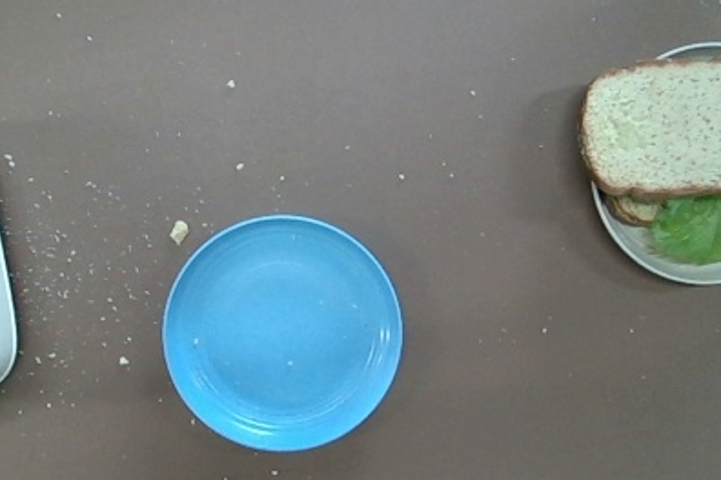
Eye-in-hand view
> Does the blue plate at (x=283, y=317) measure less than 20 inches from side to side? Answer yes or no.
Yes
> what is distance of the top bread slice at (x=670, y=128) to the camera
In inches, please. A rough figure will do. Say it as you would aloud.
Twenty-one inches
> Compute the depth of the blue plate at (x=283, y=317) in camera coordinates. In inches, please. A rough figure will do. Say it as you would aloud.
Twenty-four inches
